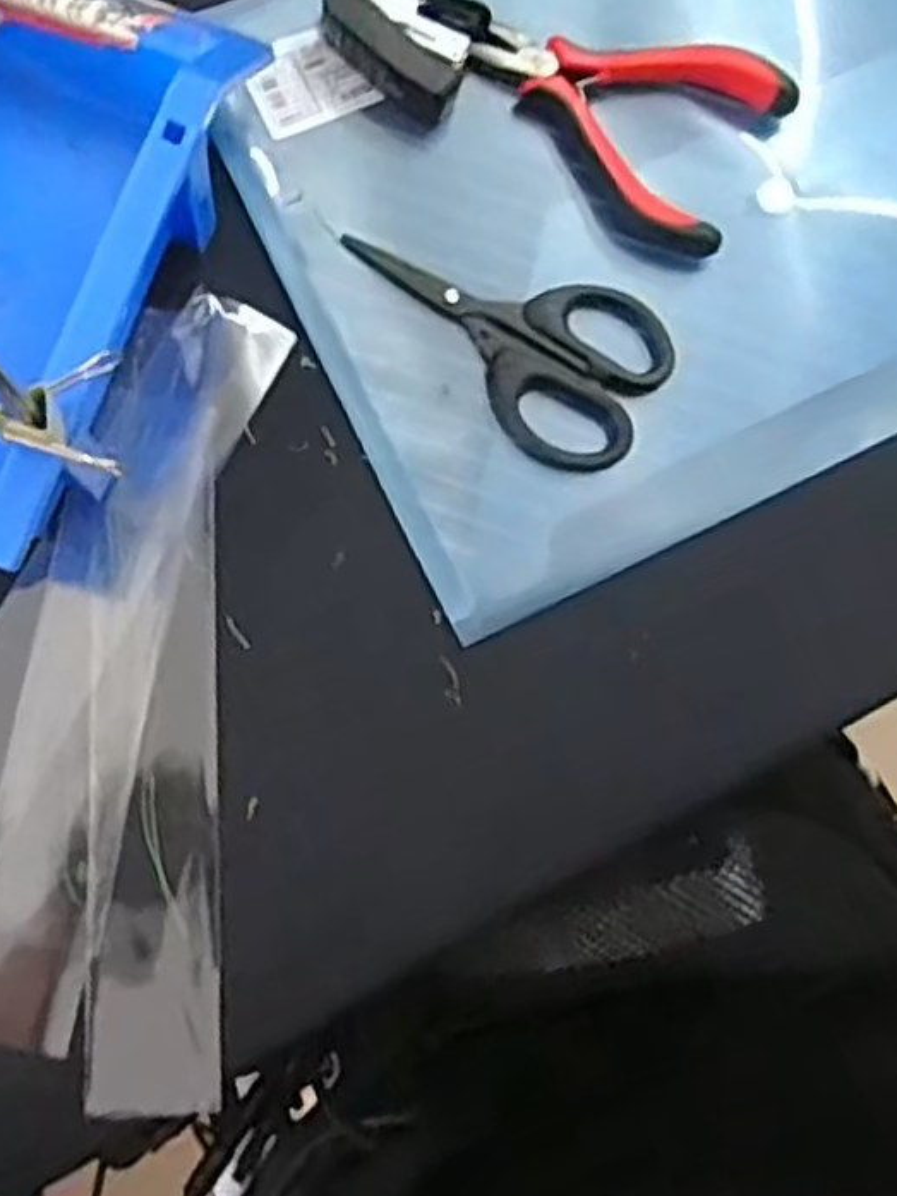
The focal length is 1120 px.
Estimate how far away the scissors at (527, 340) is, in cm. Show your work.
Edge pixels: (349, 253), (655, 314)
Physical size parallel to the image plane ≈ 10.5 cm
Apparent size = sqrt((655 - 349)^2 + (314 - 253)^2) = 312 px
Distance = focal length * physical size / apparent size = 1120 * 10.5 / 312 = 37.7 cm
